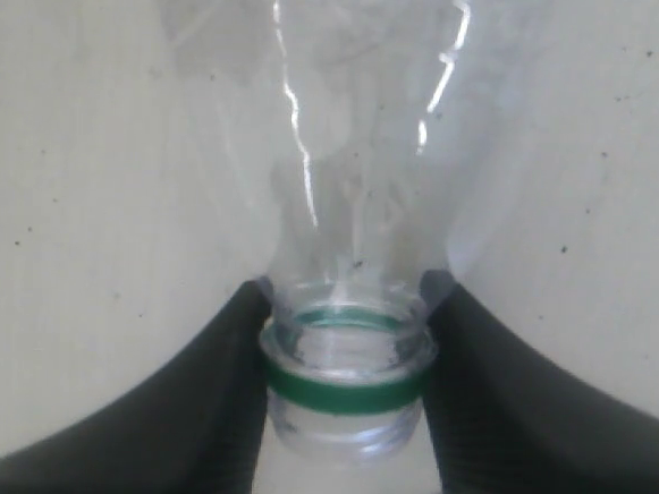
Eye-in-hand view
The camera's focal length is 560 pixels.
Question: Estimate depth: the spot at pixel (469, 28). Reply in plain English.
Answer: Looks like 4.6 inches.

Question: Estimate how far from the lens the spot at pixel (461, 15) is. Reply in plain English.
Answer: Somewhere near 4.6 inches.

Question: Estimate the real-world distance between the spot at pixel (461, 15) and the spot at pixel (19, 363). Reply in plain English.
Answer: 6.5 inches

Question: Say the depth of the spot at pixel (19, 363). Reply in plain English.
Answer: Approximately 7.1 inches.

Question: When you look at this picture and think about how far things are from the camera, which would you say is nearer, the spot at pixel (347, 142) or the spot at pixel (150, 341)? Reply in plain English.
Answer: The spot at pixel (347, 142) is closer.

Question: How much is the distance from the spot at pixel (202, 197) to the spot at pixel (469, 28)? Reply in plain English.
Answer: 3.1 inches or so.

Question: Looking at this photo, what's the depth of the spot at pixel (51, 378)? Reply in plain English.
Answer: Approximately 7.0 inches.

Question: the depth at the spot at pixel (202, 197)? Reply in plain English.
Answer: Estimated at 5.8 inches.

